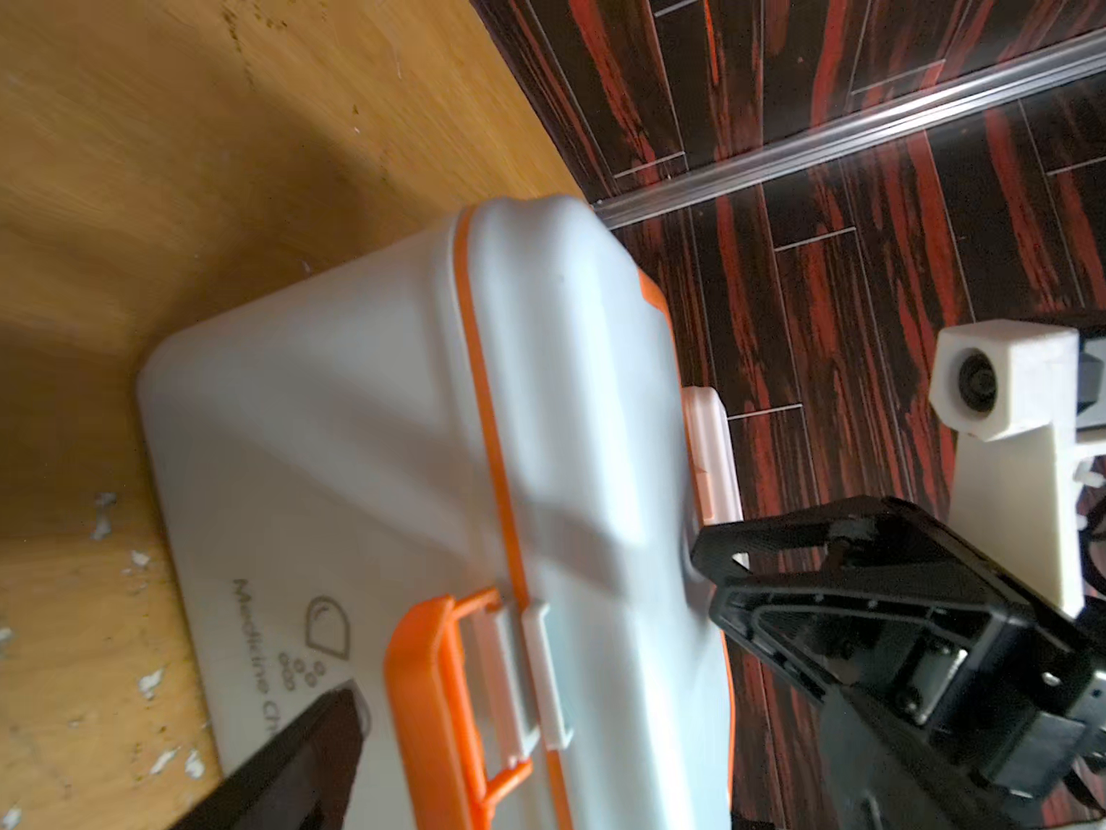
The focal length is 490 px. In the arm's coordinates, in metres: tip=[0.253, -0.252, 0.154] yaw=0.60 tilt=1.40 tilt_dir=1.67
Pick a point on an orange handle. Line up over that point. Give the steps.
Orange handle: pixel (413, 674)
Going straight down, the gripper lands at: (98, 734)
Gap right in the picture ≈ -0.020 m, ignoring height (the point only appears right of the landing spot because of the viewpoint)
Gap up in the picture ≈ 0.006 m
Picture right, in the arm's axes = (cos(yaw), sin(yaw)) = (cos(0.60), sin(0.60)) = (0.825, 0.565)
Picture up, in the arm's axes = (-sin(yaw), cos(yaw)) = (-0.565, 0.825)
Move = gap right × picture right + gap up × picture up = -0.020 × (0.825, 0.565) + 0.006 × (-0.565, 0.825) = (-0.020, -0.006) m
Goal = tip + move = (0.253, -0.252) + (-0.020, -0.006) = (0.233, -0.258) m
Distance to move = √((-0.020)² + (-0.006)²) = 0.021 m
Lined up to begin with (within 0.02 m)? 0.021 ≥ 0.02, so no
